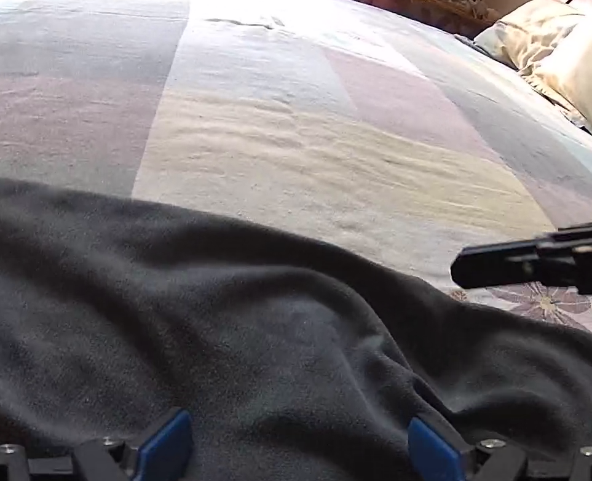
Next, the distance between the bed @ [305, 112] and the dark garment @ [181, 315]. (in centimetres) 24.9 centimetres
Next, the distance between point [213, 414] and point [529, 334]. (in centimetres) 19.3 centimetres
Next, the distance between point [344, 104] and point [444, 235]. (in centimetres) 18.1 centimetres
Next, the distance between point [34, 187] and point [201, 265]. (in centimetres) 9.8 centimetres
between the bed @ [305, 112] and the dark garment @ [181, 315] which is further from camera the bed
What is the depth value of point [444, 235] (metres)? 0.303 metres
